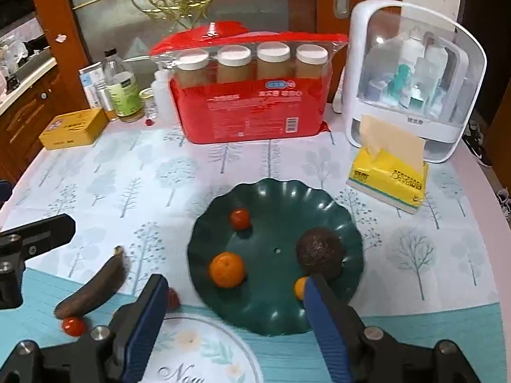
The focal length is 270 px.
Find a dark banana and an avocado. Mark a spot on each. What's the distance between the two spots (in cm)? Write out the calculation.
Dark banana: at (94, 290), depth ≈ 32.8 cm
Avocado: at (321, 250), depth ≈ 31.4 cm
Difference across the image ≈ 30.3 cm
Depth difference = 32.8 - 31.4 = 1.4 cm
Straight-line distance = √(difference across the image² + depth difference²) = √(30.3² + 1.4²) = 30.3 cm
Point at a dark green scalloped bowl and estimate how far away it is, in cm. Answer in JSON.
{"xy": [262, 316], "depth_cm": 31.3}
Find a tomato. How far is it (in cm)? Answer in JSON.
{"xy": [239, 218], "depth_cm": 38.7}
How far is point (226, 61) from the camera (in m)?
0.39
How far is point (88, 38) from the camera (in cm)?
54.4
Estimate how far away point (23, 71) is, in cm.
107.6
